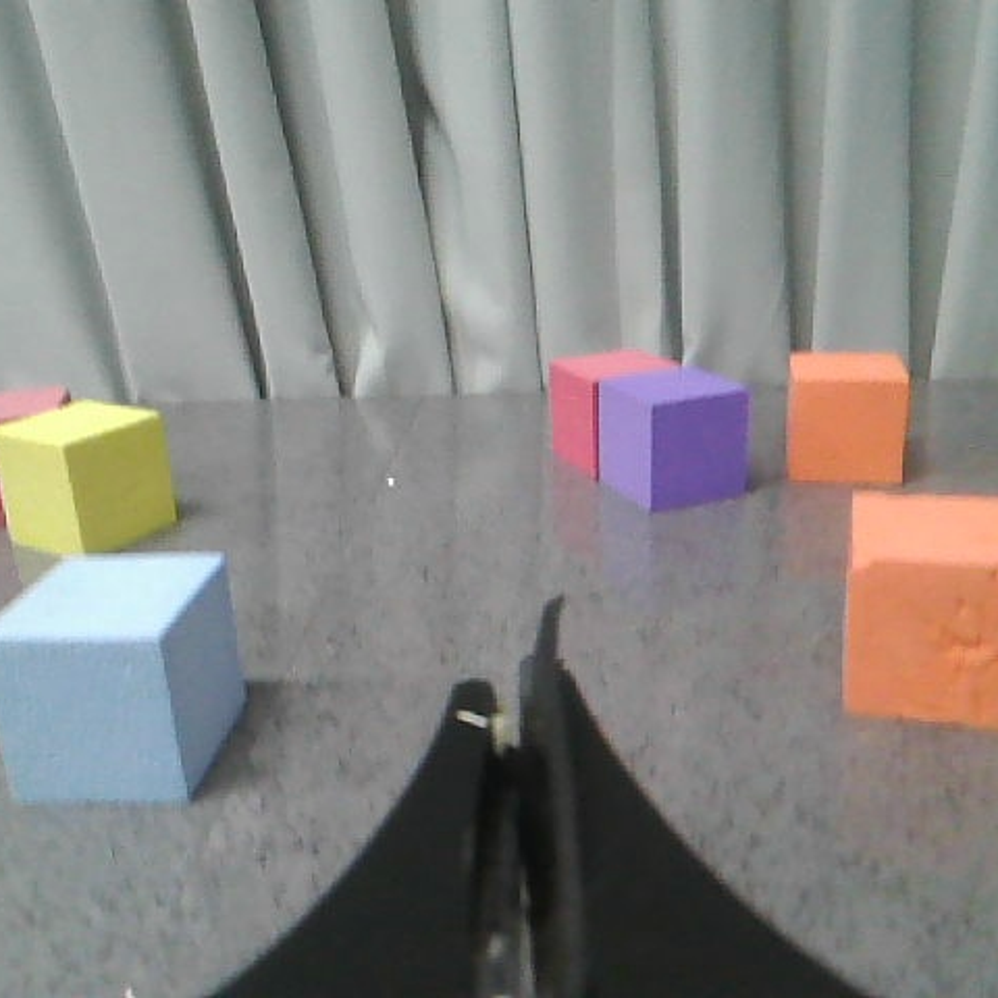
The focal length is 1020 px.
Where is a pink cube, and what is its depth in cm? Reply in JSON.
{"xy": [574, 375], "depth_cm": 59.6}
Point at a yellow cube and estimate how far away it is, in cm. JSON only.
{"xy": [84, 466], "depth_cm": 50.5}
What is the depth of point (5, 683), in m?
0.320
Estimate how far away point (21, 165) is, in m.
0.766
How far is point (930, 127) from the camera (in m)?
0.725
